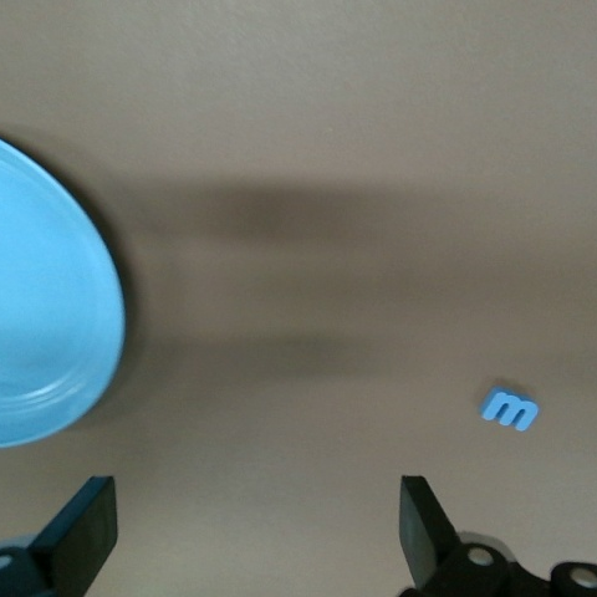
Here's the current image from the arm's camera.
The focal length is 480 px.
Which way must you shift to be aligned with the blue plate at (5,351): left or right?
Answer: Left, judging by the image.
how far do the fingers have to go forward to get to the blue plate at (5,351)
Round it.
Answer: Roughly 0.13 m.
